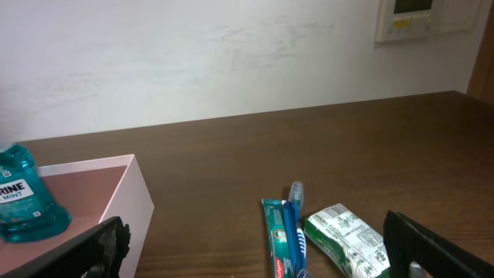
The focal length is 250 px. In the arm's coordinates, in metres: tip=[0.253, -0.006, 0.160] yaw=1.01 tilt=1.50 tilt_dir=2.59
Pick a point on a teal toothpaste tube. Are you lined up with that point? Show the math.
Teal toothpaste tube: at (273, 205)
Going straight down, the gripper lands: below the image
Error right in the image ~ 0.021 m
Error up in the image ~ 0.181 m
Image right, in the arm's axes = (cos(yaw), sin(yaw)) = (cos(1.01), sin(1.01)) = (0.532, 0.847)
Image up, in the arm's axes = (-sin(yaw), cos(yaw)) = (-0.847, 0.532)
Move = error right * image right + error up * image up = 0.021 * (0.532, 0.847) + 0.181 * (-0.847, 0.532) = (-0.142, 0.114) m
New position = tip + move = (0.253, -0.006) + (-0.142, 0.114) = (0.111, 0.108) m
Length of the move = sqrt((-0.142)**2 + 0.114**2) = 0.182 m
Lined up (within 0.02 m)? 0.182 >= 0.02, so no
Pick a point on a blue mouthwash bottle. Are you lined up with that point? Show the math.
Blue mouthwash bottle: at (35, 219)
Going straight down, the gripper lands: below the image
Error right in the image ~ -0.278 m
Error up in the image ~ 0.156 m
Image right, in the arm's axes = (cos(yaw), sin(yaw)) = (cos(1.01), sin(1.01)) = (0.532, 0.847)
Image up, in the arm's axes = (-sin(yaw), cos(yaw)) = (-0.847, 0.532)
Move = error right * image right + error up * image up = -0.278 * (0.532, 0.847) + 0.156 * (-0.847, 0.532) = (-0.280, -0.152) m
New position = tip + move = (0.253, -0.006) + (-0.280, -0.152) = (-0.027, -0.158) m
Length of the move = sqrt((-0.280)**2 + (-0.152)**2) = 0.319 m
Lined up (within 0.02 m)? 0.319 >= 0.02, so no
